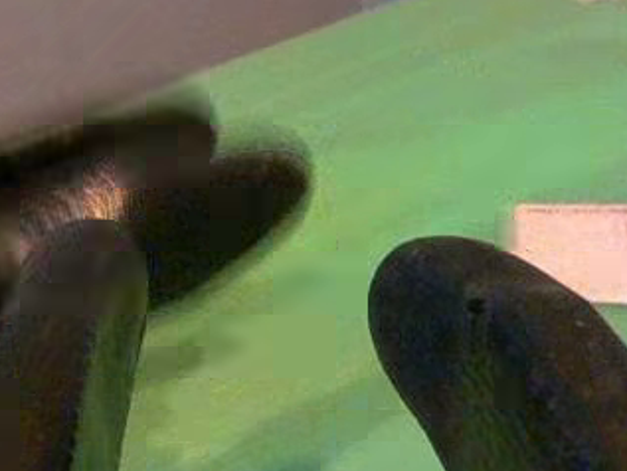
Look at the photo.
Tell me: the surface at 493,66 or the surface at 513,171, which is nearer the camera?
the surface at 513,171
Can you estimate how far the surface at 52,291 is from the surface at 493,66?
384mm
How far off is the surface at 586,149 from whoever took this picture?
322mm
